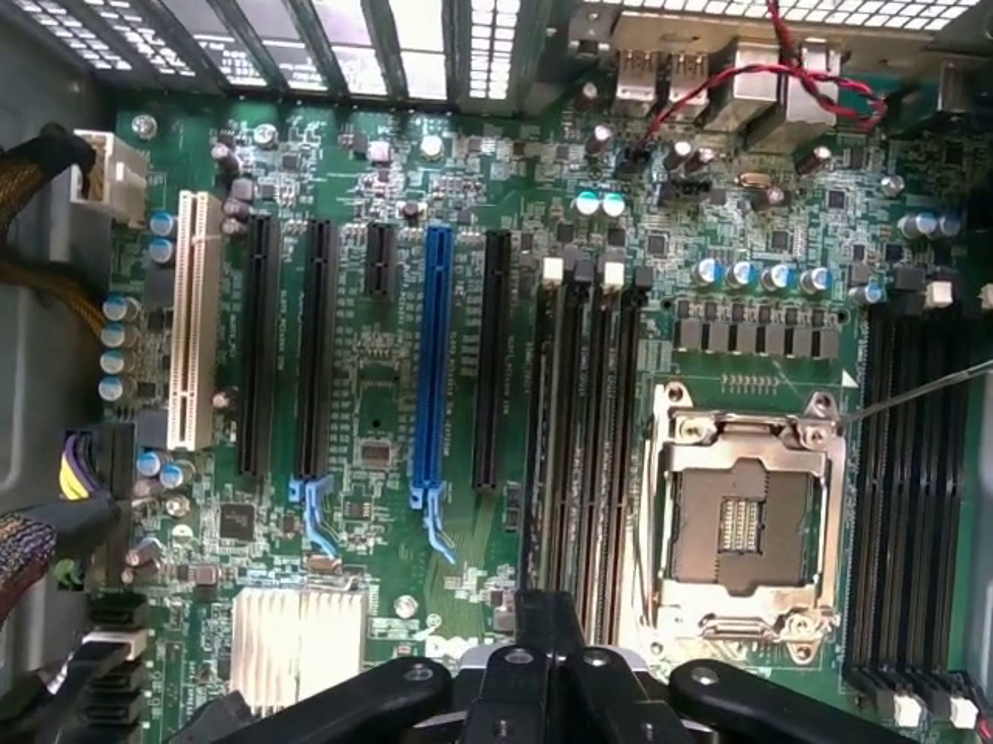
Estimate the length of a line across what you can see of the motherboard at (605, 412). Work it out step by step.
Real span ≈ 31.2 cm
Edge pixels: (106, 412), (967, 412)
Apparent span = 967 - 106 = 861 px
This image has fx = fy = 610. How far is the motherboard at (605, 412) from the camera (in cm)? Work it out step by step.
Distance from the camera = focal length × real span / apparent span = 610 × 31.2 / 861 = 22.1 cm
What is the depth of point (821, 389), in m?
0.226
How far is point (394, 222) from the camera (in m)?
0.217
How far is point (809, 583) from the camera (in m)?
0.225
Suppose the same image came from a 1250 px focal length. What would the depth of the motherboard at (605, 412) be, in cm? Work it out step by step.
Distance from the camera = focal length × real span / apparent span = 1250 × 31.2 / 861 = 45.3 cm
